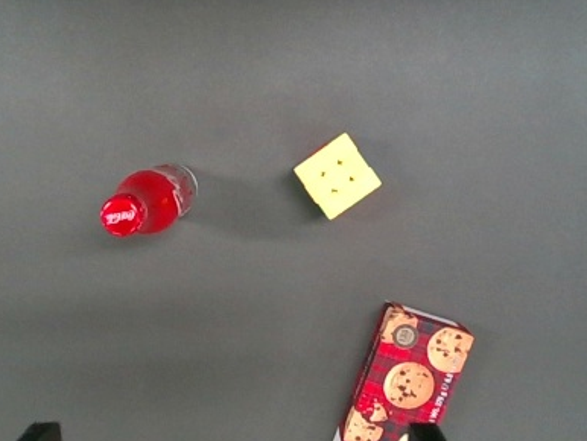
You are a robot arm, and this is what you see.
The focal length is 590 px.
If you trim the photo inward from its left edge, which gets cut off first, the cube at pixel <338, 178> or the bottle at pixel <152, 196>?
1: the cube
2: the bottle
2
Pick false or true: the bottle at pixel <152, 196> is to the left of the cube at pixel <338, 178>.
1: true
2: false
1
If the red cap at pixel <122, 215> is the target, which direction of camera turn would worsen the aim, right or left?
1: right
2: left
1
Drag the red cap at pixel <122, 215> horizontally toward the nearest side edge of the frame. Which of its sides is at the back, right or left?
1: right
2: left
1
